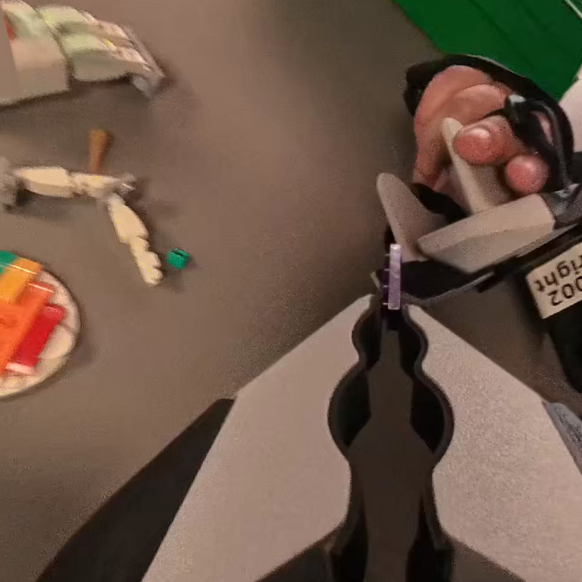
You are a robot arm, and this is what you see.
Which one is more distant from the lens: the spot at pixel x=72, y=85 or the spot at pixel x=462, y=433?
Answer: spot at pixel x=72, y=85
Relative to the camera, is the spot at pixel x=14, y=174 farther off than the spot at pixel x=149, y=492?
Answer: Yes
The spot at pixel x=455, y=338 — depth in centimeters? A rough figure will do.
Answer: 11
Can you tell me whether the spot at pixel x=552, y=360 or the spot at pixel x=125, y=517 is closer to the camera?
Answer: spot at pixel x=125, y=517
How far is the spot at pixel x=462, y=433 located from the spot at pixel x=125, y=517 in centimeters? A rough figure will do.
Answer: 5
How far does the spot at pixel x=72, y=85 sit from the spot at pixel x=455, y=338 in centimeters? A rough figure will do.
Answer: 27
Distance from the spot at pixel x=552, y=360 to the spot at pixel x=149, y=492 in centimeters? A rough figure will do.
Answer: 34
